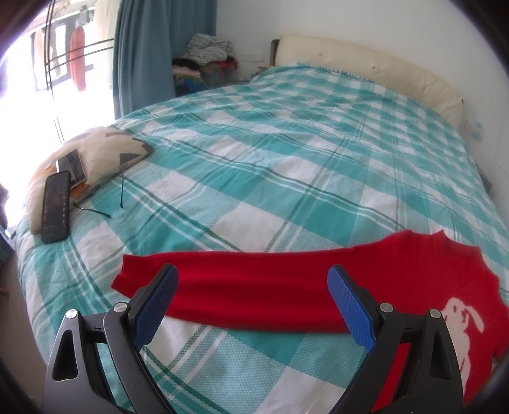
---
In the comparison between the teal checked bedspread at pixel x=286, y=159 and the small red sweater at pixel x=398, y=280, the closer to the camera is the small red sweater.
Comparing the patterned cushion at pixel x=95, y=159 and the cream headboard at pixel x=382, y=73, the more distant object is the cream headboard.
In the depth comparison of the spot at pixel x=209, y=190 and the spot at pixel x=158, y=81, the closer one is the spot at pixel x=209, y=190.
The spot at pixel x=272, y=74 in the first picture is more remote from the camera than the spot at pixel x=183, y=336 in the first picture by 107.0 cm.
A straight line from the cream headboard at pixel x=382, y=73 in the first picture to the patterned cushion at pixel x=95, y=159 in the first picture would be 163.0 cm long.
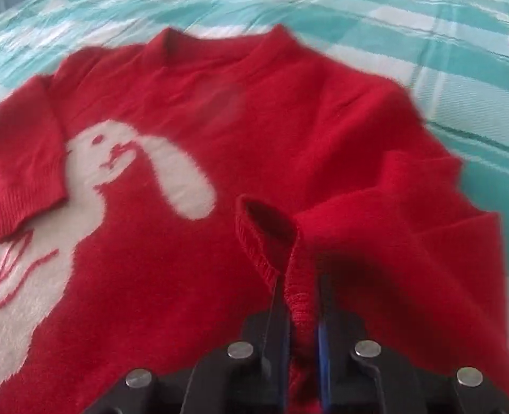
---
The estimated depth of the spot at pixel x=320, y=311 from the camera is 9.3 cm.
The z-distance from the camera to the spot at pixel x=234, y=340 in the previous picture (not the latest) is 16.2 cm.
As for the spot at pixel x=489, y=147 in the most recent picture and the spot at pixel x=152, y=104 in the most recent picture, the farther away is the spot at pixel x=152, y=104 in the most recent picture.
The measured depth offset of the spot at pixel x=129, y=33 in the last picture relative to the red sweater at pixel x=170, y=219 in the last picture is 17.2 cm.
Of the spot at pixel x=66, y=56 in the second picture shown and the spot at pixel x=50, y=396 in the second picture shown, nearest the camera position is the spot at pixel x=50, y=396 in the second picture shown.
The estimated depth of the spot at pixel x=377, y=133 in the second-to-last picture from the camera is 64.1 cm.
